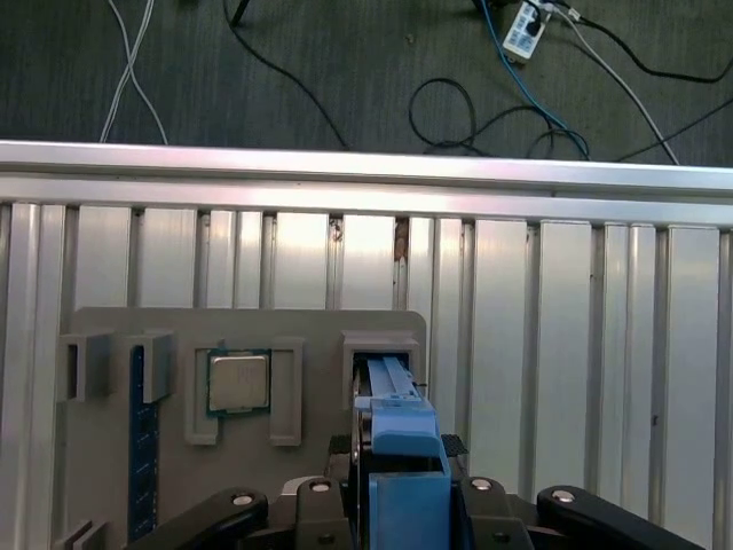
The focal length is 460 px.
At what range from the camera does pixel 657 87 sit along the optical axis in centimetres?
114.2

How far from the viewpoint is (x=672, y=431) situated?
0.900ft

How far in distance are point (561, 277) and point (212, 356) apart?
0.692 feet

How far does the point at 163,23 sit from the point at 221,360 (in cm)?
119.3

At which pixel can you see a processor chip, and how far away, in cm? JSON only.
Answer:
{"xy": [238, 382], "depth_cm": 25.4}

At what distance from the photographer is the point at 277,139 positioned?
112.5 centimetres

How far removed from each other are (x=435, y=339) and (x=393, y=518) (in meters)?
0.166

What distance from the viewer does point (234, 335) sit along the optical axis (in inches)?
10.35

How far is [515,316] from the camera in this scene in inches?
10.82

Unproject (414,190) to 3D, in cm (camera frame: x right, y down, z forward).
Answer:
(3.1, -5.4, 27.7)

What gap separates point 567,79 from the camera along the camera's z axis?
3.714 feet

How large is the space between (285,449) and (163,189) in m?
0.171

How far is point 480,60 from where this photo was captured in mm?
1128

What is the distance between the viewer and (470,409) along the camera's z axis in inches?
10.76

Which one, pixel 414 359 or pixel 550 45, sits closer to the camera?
pixel 414 359

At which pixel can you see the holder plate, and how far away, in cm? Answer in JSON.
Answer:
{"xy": [104, 460], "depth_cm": 26.1}

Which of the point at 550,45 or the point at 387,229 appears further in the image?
the point at 550,45

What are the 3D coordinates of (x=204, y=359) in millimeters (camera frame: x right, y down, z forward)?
(-89, 44, 254)

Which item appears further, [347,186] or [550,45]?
[550,45]
